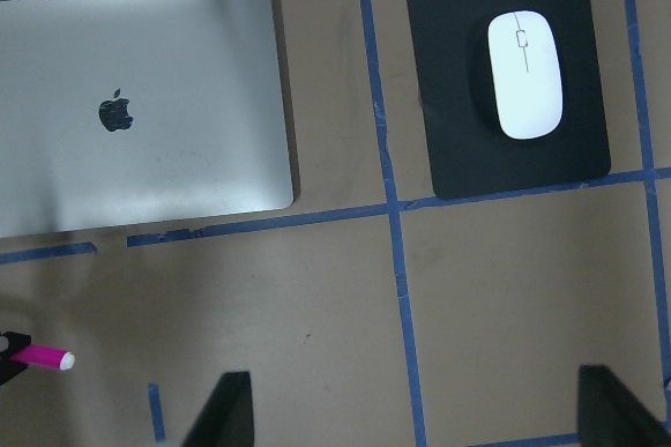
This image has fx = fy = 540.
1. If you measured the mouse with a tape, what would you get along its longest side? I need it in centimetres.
11.3 cm
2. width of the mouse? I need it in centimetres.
5.9 cm
